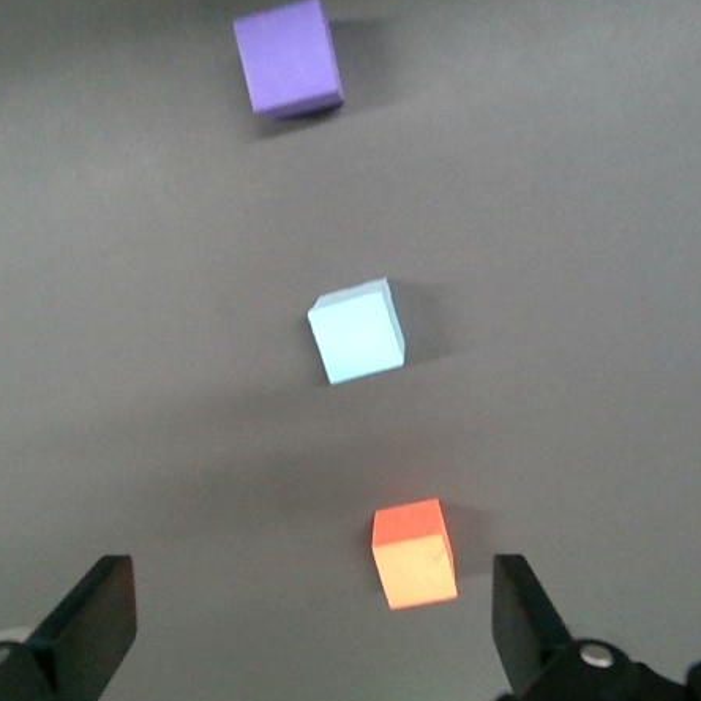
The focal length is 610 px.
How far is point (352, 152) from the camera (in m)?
0.49
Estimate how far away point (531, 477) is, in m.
0.55
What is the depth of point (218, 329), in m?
0.54
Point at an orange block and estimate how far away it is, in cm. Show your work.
Pixel: (412, 554)
Edge pixels: (402, 505), (423, 604)
Size in pixels = √((423 − 402)² + (604 − 505)²) = 101 px
Real size ≈ 8.6 cm
Distance = focal length × real size ÷ size in pixels = 610 × 8.6 ÷ 101 = 51.9 cm
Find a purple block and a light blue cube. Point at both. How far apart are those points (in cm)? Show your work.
Purple block: at (286, 51), depth ≈ 41.3 cm
Light blue cube: at (354, 322), depth ≈ 45.7 cm
Gap in the image plane ≈ 18.8 cm
Depth gap = 45.7 − 41.3 = 4.4 cm
Straight-line distance = √(gap in the image plane² + depth gap²) = √(18.8² + 4.4²) = 19.3 cm
